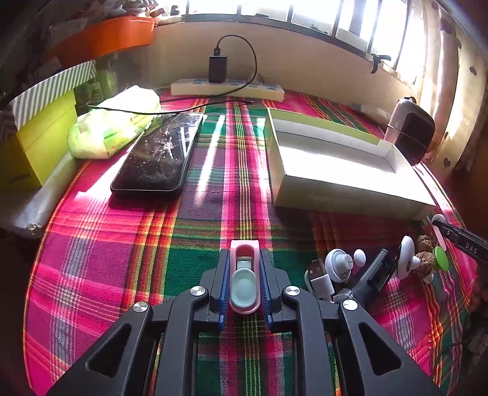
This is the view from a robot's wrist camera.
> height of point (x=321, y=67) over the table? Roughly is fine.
It's 4 inches up.
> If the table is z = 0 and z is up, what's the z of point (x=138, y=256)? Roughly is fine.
Its height is 0 inches.
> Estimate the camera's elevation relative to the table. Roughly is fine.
It's 5 inches up.
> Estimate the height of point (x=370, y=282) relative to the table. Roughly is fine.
It's 1 inch up.
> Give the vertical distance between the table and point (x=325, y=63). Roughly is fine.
It's 5 inches up.
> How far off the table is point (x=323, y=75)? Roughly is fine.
It's 3 inches up.
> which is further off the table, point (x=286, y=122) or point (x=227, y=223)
Point (x=286, y=122) is higher.
